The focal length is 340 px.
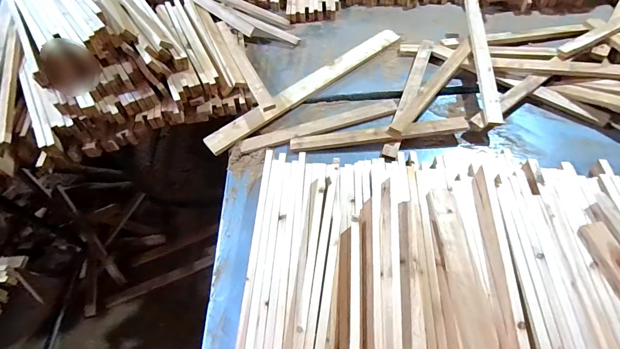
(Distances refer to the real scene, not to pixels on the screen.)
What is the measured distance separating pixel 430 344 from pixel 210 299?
17.77 inches

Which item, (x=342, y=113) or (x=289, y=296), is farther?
(x=342, y=113)

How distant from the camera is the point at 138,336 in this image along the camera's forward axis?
4.288 feet

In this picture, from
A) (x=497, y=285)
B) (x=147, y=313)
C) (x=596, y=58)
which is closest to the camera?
(x=497, y=285)

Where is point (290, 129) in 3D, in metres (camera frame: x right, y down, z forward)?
(-0.057, -0.131, 0.996)

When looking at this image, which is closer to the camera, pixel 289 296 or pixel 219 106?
pixel 289 296

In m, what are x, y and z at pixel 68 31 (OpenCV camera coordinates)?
(-0.653, -0.385, 0.914)

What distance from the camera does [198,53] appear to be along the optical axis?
3.469 feet

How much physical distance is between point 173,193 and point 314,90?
37.59 inches

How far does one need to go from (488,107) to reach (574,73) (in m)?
0.285

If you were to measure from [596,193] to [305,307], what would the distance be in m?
0.617

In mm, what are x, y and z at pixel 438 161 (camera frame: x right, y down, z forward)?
(324, -33, 855)

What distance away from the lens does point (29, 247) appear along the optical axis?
1.385m

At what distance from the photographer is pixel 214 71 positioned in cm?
100.4

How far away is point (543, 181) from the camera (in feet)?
2.350

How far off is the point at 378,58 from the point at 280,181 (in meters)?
0.589

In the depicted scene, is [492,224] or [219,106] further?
[219,106]

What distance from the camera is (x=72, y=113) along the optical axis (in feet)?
2.966

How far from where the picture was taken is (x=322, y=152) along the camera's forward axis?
925 millimetres

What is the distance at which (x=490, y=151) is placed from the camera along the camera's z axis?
91.1 cm

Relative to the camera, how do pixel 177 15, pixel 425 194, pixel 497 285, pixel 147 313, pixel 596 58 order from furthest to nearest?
pixel 147 313 → pixel 177 15 → pixel 596 58 → pixel 425 194 → pixel 497 285

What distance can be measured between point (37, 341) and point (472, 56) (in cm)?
189.1

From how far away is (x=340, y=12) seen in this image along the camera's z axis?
1323 millimetres
